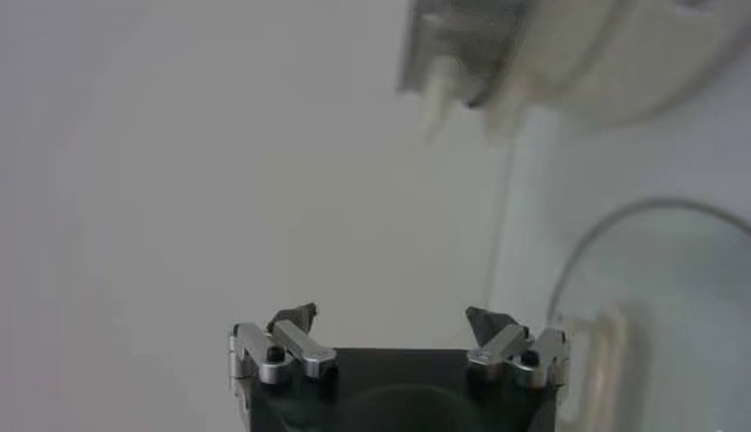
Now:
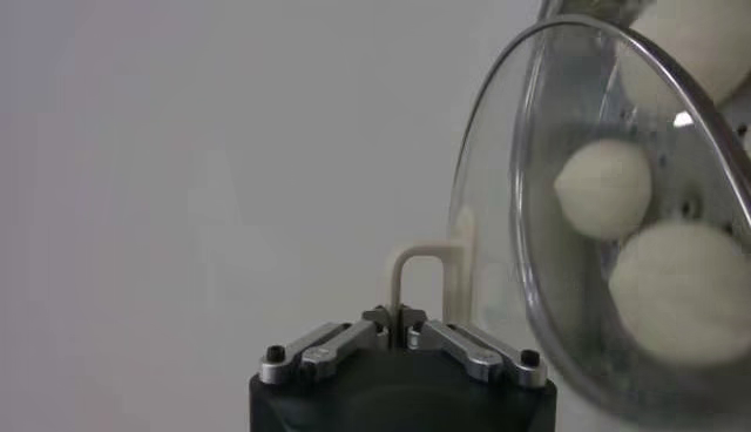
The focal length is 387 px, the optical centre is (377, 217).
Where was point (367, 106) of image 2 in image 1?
out of view
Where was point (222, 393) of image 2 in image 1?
[182, 216]
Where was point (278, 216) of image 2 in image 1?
[233, 72]
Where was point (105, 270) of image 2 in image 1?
[86, 109]
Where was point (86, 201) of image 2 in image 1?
[70, 49]
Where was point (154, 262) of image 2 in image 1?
[128, 105]
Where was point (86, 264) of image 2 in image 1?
[70, 103]
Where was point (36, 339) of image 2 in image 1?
[28, 164]
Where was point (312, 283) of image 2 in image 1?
[259, 129]
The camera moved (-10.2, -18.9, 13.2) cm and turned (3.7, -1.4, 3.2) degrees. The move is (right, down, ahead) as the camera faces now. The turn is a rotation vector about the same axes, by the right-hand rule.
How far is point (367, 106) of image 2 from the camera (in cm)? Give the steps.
Match in image 1: out of view, so can't triangulate
Depth ≈ 53.7 cm
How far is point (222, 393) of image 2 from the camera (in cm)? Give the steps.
Match in image 1: (182, 216)
Lens distortion: small
With the camera's turn undone = (182, 216) rotated by (-3.7, 1.4, -3.2) degrees = (194, 251)
Parallax in y = 251 - 393 = -142 px
Pixels from centre = 251 - 217 = 34 px
Depth = (focal length * move down - pixels from centre * move ahead) / parallax = (387 * (-18.9) - 34 * 13.2) / (-142) = (-7314.3 - 448.8) / (-142) = -7763.1 / (-142) = 54.7 cm
